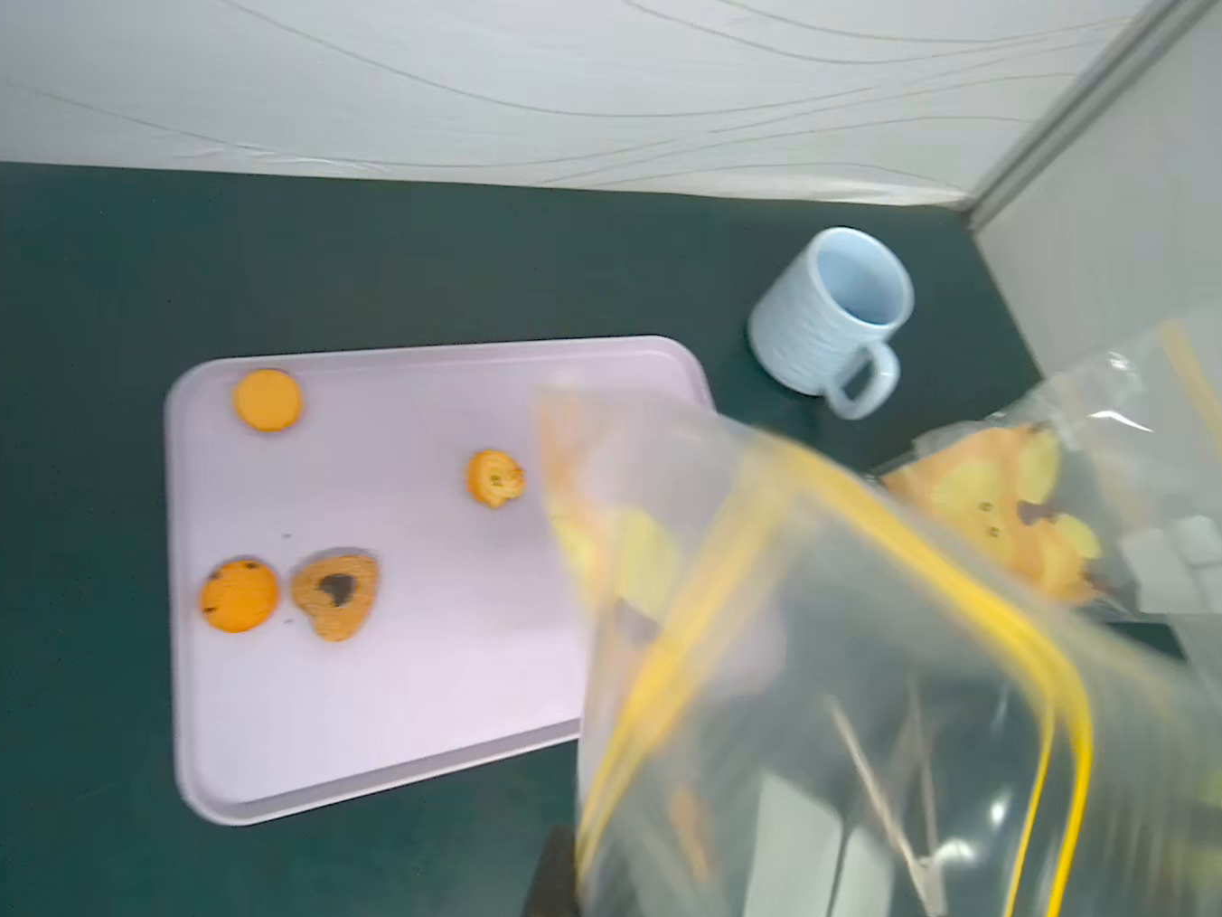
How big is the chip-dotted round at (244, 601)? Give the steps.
Real size ≈ 4.0 cm
Opposite edges: (214, 571), (264, 620)
Size in pixels = √((264 - 214)² + (620 - 571)²) = 70 px
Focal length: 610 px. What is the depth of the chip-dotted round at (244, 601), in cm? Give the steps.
Depth = focal length × real size / size in pixels = 610 × 4.0 / 70 = 34.9 cm
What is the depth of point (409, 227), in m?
0.492
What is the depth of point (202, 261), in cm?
43.5
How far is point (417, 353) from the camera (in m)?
0.447
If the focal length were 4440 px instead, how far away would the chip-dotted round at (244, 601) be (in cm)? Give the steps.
Depth = focal length × real size / size in pixels = 4440 × 4.0 / 70 = 253.7 cm
